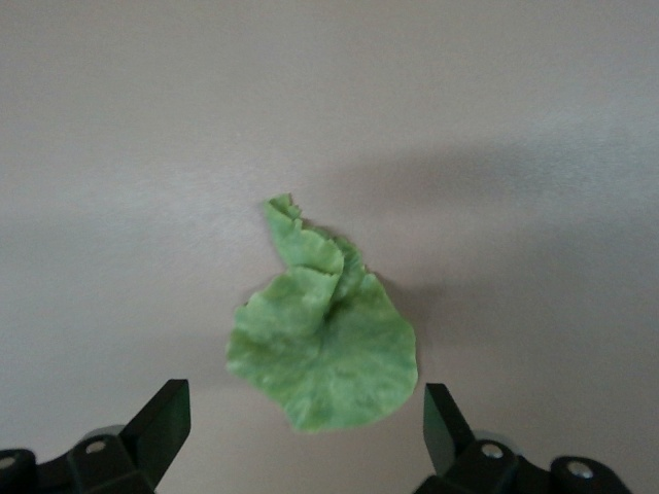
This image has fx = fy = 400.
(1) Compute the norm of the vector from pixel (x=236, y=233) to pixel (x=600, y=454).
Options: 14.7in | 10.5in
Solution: 10.5in
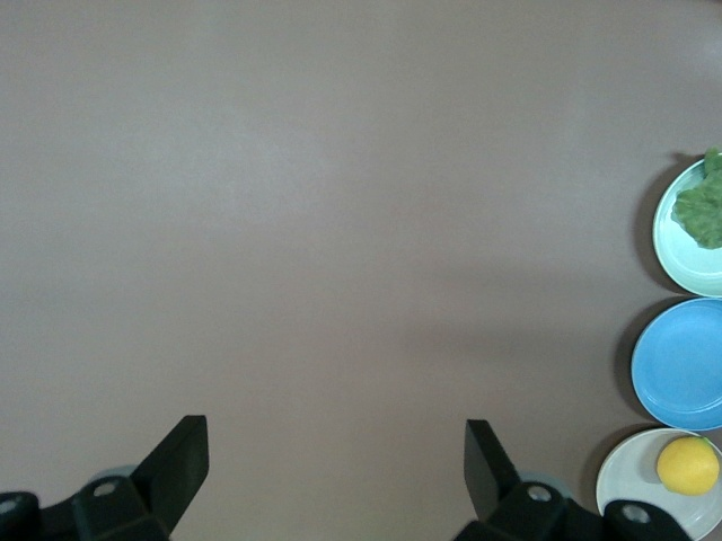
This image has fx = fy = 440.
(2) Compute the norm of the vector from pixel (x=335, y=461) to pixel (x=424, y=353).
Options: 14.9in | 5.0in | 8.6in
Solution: 8.6in
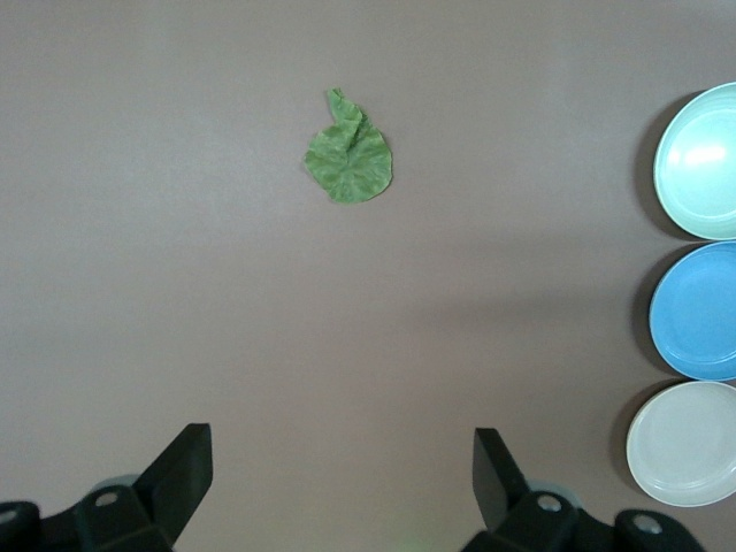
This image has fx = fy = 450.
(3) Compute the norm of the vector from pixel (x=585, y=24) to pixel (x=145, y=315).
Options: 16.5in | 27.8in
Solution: 27.8in
